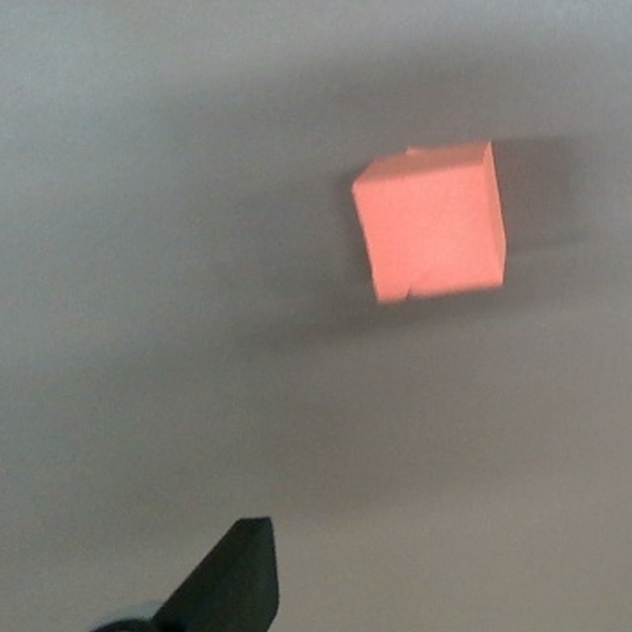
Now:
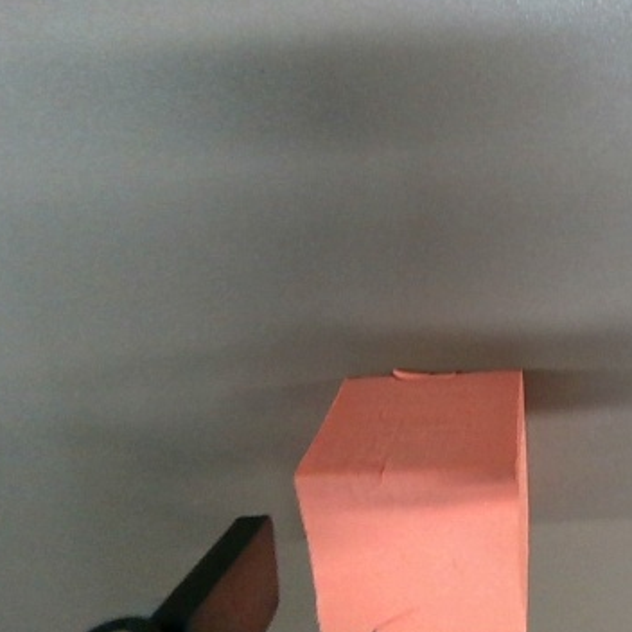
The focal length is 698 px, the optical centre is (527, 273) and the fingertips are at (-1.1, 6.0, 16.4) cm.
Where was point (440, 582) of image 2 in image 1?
[446, 249]
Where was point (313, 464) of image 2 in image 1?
[363, 181]
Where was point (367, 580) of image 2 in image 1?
[402, 253]
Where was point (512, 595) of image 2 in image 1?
[490, 251]
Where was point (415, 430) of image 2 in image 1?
[423, 166]
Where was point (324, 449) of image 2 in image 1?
[368, 177]
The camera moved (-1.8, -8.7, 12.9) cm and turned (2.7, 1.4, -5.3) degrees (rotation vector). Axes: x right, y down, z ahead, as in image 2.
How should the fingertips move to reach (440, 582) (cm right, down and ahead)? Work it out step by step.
Same point in image 1: (446, 249)
Lens distortion: small
Without the rotation = (446, 249) rotated by (-2.7, -1.4, 5.3) degrees = (430, 274)
Shift in y = 274 − 582 = -308 px
Pixels from centre = 274 − 273 = 1 px
Depth = (focal length × move down − pixels from centre × move ahead) ÷ shift = (698 × (-8.7) − 1 × 12.9) ÷ (-308) = (-6072.6 − 12.9) ÷ (-308) = -6085.5 ÷ (-308) = 19.8 cm
Right of the camera = (x − centre x) × depth ÷ focal length = (440 − 527) × 19.8 ÷ 698 = -2.5 cm
Down from the camera = (y − centre y) × depth ÷ focal length = (582 − 273) × 19.8 ÷ 698 = 8.8 cm
From the fingertips = (right, down, depth) − fingertips = (-2.5, 8.8, 19.8) − (-1.1, 6.0, 16.4) = (-1.4, 2.8, 3.4) cm
Is that point where the fingertips would close? no
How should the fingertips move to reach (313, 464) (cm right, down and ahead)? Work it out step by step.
Same point in image 1: (363, 181)
Lens distortion: small
Without the rotation = (363, 181) rotated by (-2.7, -1.4, 5.3) degrees = (354, 198)
Shift in y = 198 − 464 = -266 px
Pixels from centre = 198 − 273 = -75 px
Depth = (focal length × move down − pixels from centre × move ahead) ÷ shift = (698 × (-8.7) − (-75) × 12.9) ÷ (-266) = (-6072.6 − (-967.5)) ÷ (-266) = -5105.1 ÷ (-266) = 19.2 cm
Right of the camera = (x − centre x) × depth ÷ focal length = (313 − 527) × 19.2 ÷ 698 = -5.9 cm
Down from the camera = (y − centre y) × depth ÷ focal length = (464 − 273) × 19.2 ÷ 698 = 5.3 cm
From the fingertips = (right, down, depth) − fingertips = (-5.9, 5.3, 19.2) − (-1.1, 6.0, 16.4) = (-4.8, -0.7, 2.8) cm
Is that point where the fingertips would close? no
